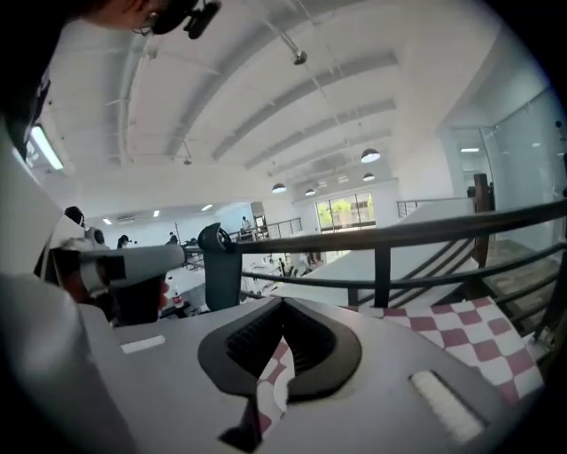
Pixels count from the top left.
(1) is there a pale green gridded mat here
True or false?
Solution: False
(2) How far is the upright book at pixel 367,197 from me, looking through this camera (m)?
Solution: Not in view
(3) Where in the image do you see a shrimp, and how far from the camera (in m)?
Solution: Not in this picture
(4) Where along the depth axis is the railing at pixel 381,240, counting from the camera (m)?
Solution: 0.41 m
